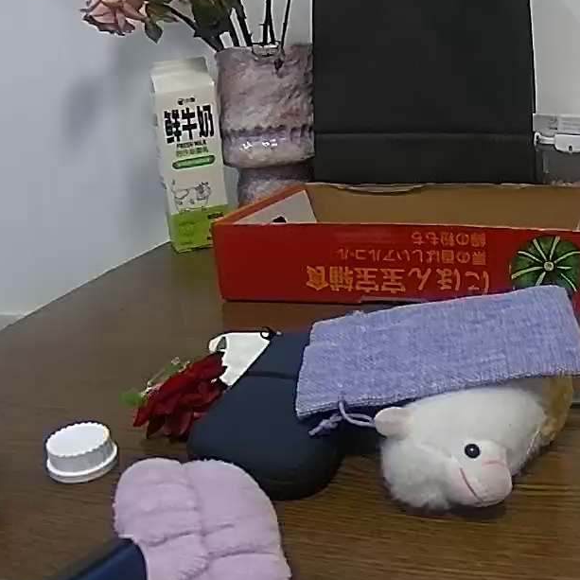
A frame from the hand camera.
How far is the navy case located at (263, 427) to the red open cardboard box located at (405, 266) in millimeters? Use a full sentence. The Euclidean distance from the navy case to the red open cardboard box measures 263 millimetres.
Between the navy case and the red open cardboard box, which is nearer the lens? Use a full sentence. Depth-wise, of the red open cardboard box and the navy case, the nearer is the navy case.
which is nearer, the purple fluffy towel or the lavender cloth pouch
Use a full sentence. Between the lavender cloth pouch and the purple fluffy towel, the nearer to the camera turns out to be the purple fluffy towel.
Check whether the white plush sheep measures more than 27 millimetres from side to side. Yes
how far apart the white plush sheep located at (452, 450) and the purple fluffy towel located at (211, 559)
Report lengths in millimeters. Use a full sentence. The segment joining the white plush sheep and the purple fluffy towel has a length of 118 millimetres.
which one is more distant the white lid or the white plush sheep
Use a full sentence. Seen from the camera, of the white lid and the white plush sheep the further one is the white lid.
